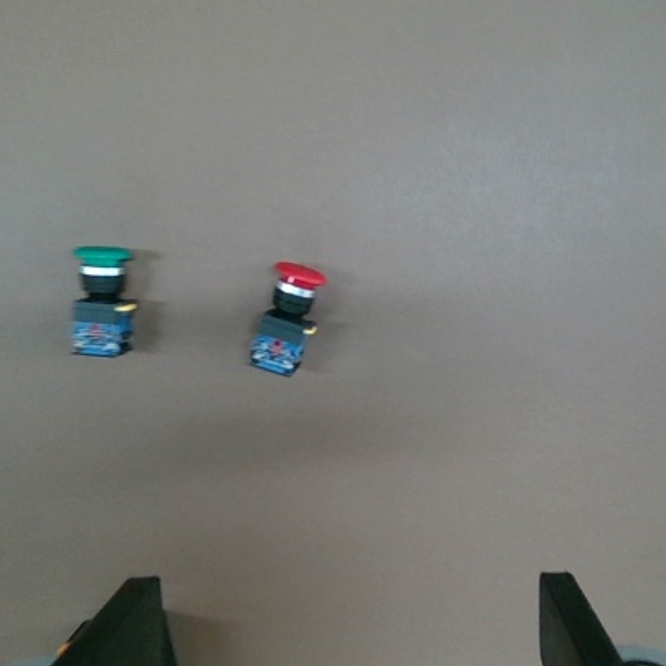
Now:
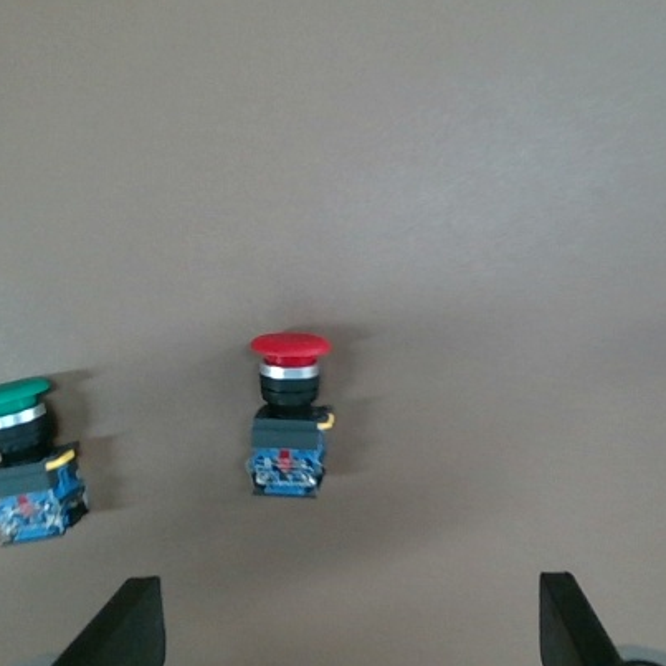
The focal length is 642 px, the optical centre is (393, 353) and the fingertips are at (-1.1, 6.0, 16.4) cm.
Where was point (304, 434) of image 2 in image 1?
[293, 333]
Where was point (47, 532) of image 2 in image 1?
[104, 353]
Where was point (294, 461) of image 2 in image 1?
[282, 350]
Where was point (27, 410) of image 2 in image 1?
[112, 268]
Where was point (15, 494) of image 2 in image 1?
[90, 322]
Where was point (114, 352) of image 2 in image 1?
[179, 246]
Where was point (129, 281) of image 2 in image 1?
[202, 200]
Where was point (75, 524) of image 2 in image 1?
[122, 354]
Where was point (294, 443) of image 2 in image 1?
[286, 338]
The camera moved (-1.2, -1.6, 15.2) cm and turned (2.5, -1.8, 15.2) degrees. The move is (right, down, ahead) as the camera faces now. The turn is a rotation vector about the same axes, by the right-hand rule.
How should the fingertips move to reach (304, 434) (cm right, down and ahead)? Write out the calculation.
Match in image 1: (293, 333)
Lens distortion: small
Without the rotation = (293, 333) rotated by (-2.5, 1.8, -15.2) degrees = (315, 385)
Shift in y = 385 − 434 = -49 px
Pixels from centre = 385 − 353 = 32 px
Depth = (focal length × move down − pixels from centre × move ahead) / shift = (642 × (-1.6) − 32 × 15.2) / (-49) = (-1027.2 − 486.4) / (-49) = -1513.6 / (-49) = 30.9 cm
Right of the camera = (x − centre x) × depth / focal length = (304 − 393) × 30.9 / 642 = -4.3 cm
Down from the camera = (y − centre y) × depth / focal length = (434 − 353) × 30.9 / 642 = 3.9 cm
Offset = (right, down, depth) − fingertips = (-4.3, 3.9, 30.9) − (-1.1, 6.0, 16.4) = (-3.2, -2.1, 14.5) cm
Is that point where the fingertips would close? no
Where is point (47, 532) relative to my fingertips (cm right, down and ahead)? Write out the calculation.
Match in image 1: (104, 353)
Lens distortion: small
Without the rotation = (104, 353) rotated by (-2.5, 1.8, -15.2) degrees = (140, 453)
Shift in x = 140 − 47 = 93 px
Pixels from centre = 140 − 393 = -253 px
Depth = (focal length × move right − pixels from centre × move ahead) / shift = (642 × (-1.2) − (-253) × 15.2) / 93 = (-770.4 − (-3845.6)) / 93 = 3075.2 / 93 = 33.1 cm
Right of the camera ≈ -18.1 cm
Down from the camera ≈ 9.4 cm
Offset = (right, down, depth) − fingertips = (-18.1, 9.4, 33.1) − (-1.1, 6.0, 16.4) = (-17.0, 3.4, 16.7) cm
Is that point where the fingertips would close? no
